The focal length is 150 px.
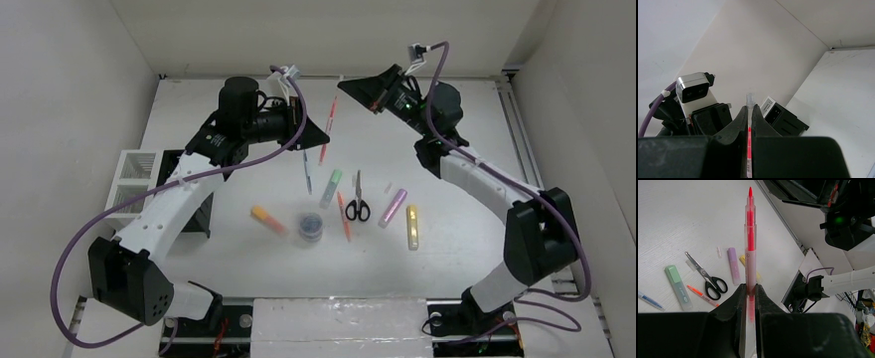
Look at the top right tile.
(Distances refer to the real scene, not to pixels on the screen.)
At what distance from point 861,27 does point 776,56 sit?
376 mm

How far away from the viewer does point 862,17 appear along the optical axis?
0.473 metres

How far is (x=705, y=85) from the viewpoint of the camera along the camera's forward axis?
0.230 metres

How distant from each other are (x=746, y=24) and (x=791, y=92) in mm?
433

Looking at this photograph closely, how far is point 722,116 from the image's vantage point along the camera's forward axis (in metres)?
0.242

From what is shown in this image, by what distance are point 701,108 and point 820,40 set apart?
762 mm

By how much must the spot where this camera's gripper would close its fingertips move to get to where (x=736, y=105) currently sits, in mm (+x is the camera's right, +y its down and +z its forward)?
(-108, 62, 642)

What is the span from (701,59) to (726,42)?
0.149 meters

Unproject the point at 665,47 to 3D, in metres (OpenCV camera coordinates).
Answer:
(-0.440, -0.203, 0.695)

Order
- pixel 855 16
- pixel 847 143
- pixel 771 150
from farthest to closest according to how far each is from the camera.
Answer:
pixel 855 16, pixel 847 143, pixel 771 150

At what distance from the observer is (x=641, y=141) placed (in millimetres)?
33

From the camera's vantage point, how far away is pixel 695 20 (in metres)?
0.693

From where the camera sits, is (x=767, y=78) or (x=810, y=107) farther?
(x=767, y=78)

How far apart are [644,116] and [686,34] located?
0.469 m

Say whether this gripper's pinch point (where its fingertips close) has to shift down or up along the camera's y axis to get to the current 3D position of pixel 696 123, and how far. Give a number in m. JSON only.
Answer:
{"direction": "down", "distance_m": 0.032}

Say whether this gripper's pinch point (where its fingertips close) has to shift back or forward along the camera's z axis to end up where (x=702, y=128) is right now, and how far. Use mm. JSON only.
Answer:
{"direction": "forward", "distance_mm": 73}

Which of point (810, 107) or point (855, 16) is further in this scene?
point (810, 107)

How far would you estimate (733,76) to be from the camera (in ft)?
2.485

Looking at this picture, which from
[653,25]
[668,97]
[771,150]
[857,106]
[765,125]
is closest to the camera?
[771,150]

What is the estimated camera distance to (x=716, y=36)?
0.708m

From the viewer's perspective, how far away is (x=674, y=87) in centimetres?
26.9

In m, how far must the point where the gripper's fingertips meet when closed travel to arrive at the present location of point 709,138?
0.115

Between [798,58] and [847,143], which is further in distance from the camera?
[798,58]

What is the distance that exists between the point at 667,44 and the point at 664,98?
0.556m

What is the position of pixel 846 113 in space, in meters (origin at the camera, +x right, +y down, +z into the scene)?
(0.285, 0.074, 0.463)

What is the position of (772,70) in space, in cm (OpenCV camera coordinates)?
(7.8, -10.5, 78.4)

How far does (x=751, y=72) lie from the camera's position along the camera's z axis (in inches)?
30.28
